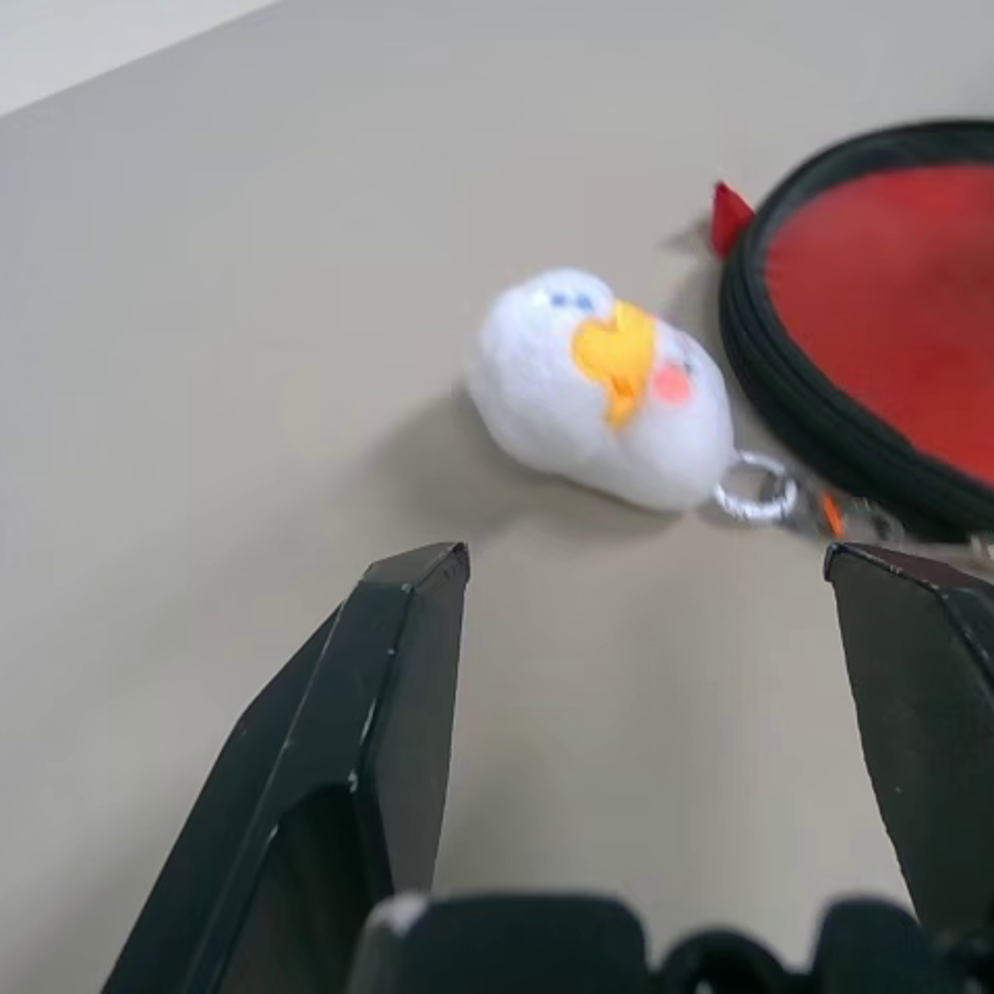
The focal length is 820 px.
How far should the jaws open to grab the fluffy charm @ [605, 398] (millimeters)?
41 millimeters
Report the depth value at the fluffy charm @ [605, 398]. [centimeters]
17.4 centimeters
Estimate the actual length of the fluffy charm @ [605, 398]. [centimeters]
6.4 centimeters
